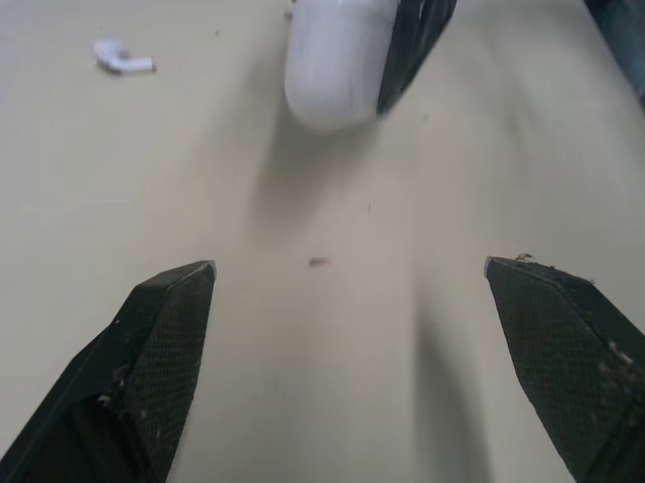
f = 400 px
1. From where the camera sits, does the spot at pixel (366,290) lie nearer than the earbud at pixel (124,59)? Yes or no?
Yes
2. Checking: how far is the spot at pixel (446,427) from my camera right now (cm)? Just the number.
10.9
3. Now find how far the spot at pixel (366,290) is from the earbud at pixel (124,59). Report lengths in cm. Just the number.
18.0
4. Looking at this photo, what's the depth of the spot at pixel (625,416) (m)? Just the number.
0.057
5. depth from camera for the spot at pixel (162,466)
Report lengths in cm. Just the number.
6.8
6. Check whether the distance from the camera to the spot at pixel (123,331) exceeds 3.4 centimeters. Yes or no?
Yes
